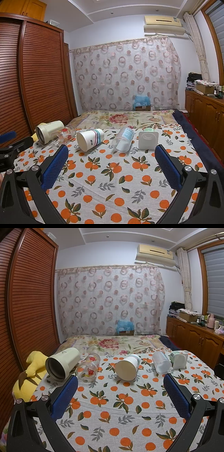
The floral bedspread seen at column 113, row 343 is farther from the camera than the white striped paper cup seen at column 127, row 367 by 1027 millimetres.
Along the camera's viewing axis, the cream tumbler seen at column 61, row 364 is 287 millimetres out.
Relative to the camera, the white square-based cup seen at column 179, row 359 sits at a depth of 334 millimetres.
